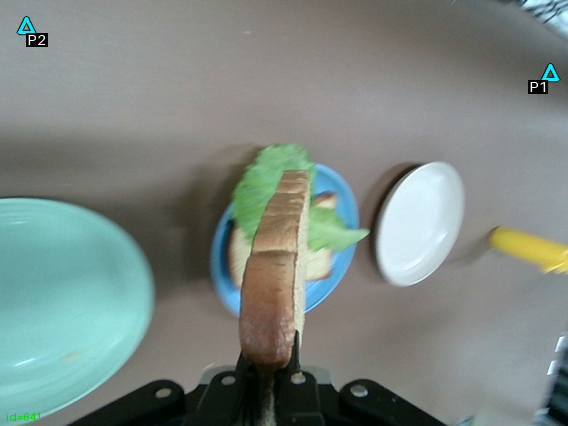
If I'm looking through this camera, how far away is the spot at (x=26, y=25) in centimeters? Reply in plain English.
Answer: About 28.2 centimeters from the camera.
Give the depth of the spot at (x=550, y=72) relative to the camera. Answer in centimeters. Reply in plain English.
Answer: Around 66.8 centimeters.
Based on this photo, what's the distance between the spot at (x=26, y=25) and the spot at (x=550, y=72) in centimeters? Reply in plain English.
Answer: Roughly 80.5 centimeters.
